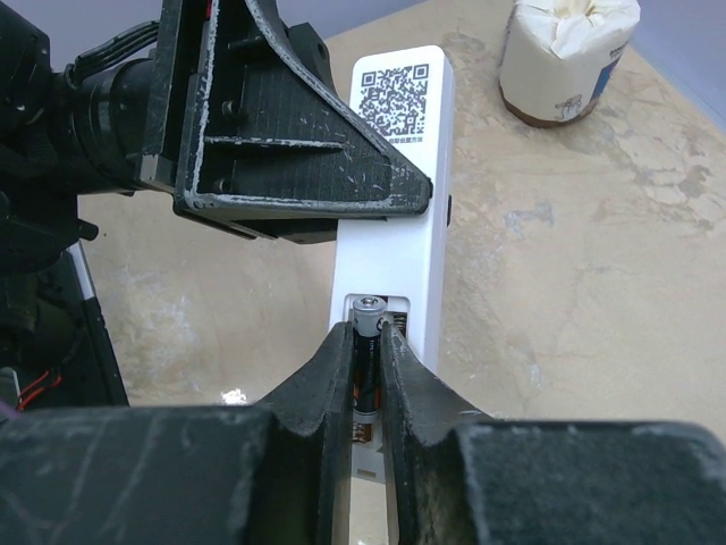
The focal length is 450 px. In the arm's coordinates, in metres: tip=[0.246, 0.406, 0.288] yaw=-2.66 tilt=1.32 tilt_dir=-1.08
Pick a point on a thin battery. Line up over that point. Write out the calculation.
Thin battery: pixel (369, 309)
Where the gripper would land: (367, 333)
Error right in the image ~ 0.001 m
Error up in the image ~ 0.004 m
Image right, in the arm's axes = (cos(yaw), sin(yaw)) = (cos(-2.66), sin(-2.66)) = (-0.886, -0.463)
Image up, in the arm's axes = (-sin(yaw), cos(yaw)) = (0.463, -0.886)
Move = error right * image right + error up * image up = 0.001 * (-0.886, -0.463) + 0.004 * (0.463, -0.886) = (0.001, -0.004) m
Goal = tip + move = (0.246, 0.406) + (0.001, -0.004) = (0.247, 0.402) m
Length of the move = sqrt(0.001**2 + (-0.004)**2) = 0.004 m
Lined up already (within 0.02 m)? 0.004 < 0.02, so yes
